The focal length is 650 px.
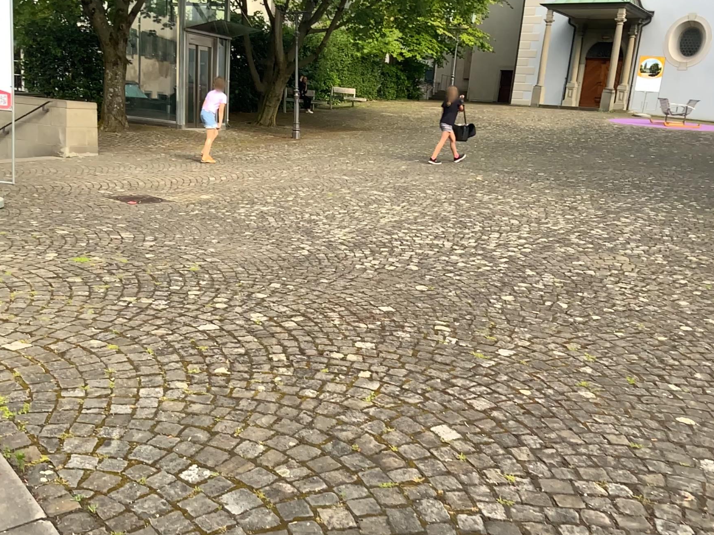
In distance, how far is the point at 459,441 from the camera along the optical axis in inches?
96.8

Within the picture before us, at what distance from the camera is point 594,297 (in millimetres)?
4640

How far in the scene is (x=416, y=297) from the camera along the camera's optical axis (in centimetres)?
441

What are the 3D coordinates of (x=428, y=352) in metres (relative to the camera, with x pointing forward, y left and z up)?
(3.40, -0.37, -0.44)

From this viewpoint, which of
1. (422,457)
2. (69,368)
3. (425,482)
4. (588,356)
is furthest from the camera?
(588,356)

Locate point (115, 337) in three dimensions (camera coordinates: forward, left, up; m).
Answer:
(3.22, 1.20, -0.35)

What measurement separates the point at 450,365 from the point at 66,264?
9.45 feet

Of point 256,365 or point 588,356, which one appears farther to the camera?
point 588,356

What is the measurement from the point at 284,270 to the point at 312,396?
2.17m

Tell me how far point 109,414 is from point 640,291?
12.7ft

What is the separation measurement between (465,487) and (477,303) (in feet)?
7.55

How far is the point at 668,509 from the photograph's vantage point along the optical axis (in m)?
2.14

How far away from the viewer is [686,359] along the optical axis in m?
3.62

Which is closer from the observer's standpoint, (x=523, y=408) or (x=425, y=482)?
(x=425, y=482)

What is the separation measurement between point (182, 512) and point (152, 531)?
4.5 inches

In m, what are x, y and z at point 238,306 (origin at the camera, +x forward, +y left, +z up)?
(3.90, 0.71, -0.24)

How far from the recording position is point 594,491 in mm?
2208

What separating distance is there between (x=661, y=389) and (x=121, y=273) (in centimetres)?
336

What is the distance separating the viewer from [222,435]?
2335 millimetres

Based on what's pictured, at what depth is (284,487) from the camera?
2044mm

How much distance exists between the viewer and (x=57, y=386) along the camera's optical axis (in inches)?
102

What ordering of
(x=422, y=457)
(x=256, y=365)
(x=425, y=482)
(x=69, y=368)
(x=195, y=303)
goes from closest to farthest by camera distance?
(x=425, y=482), (x=422, y=457), (x=69, y=368), (x=256, y=365), (x=195, y=303)
